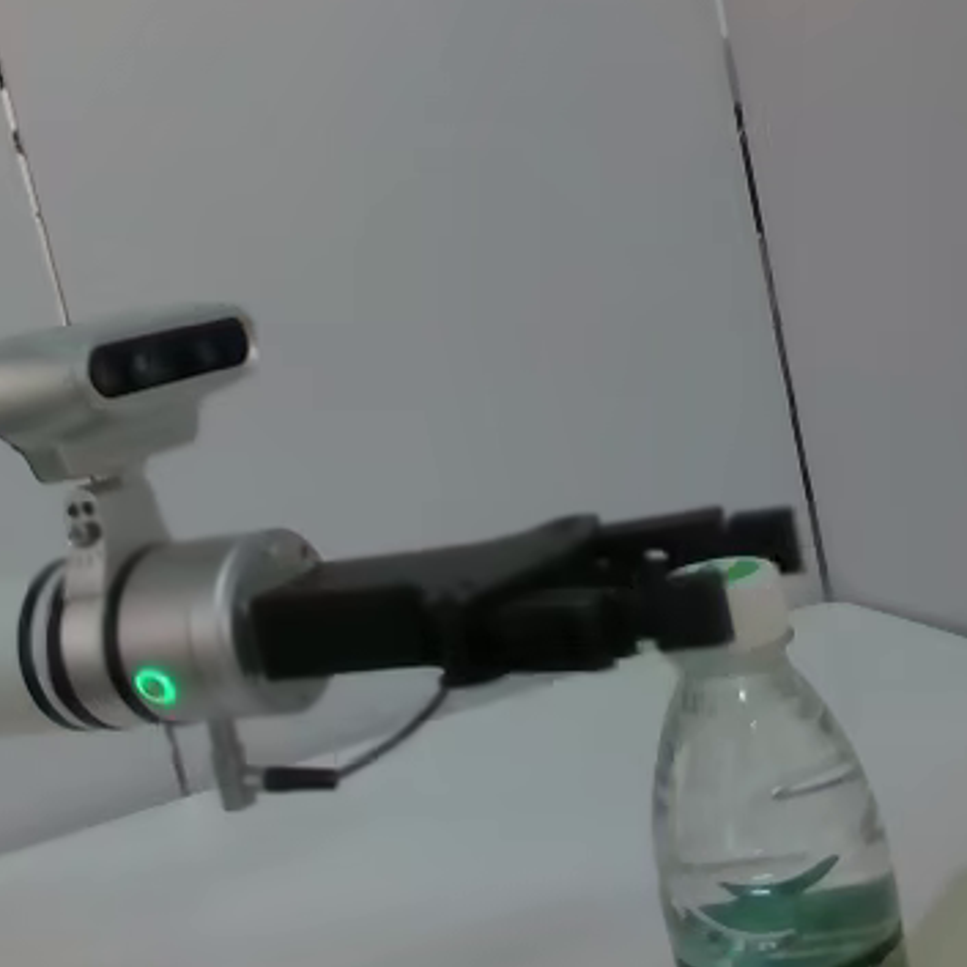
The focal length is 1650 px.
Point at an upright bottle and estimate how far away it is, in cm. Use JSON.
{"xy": [779, 872], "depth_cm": 40.7}
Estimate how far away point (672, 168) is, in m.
0.975
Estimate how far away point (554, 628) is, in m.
0.450
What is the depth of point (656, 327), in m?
0.985
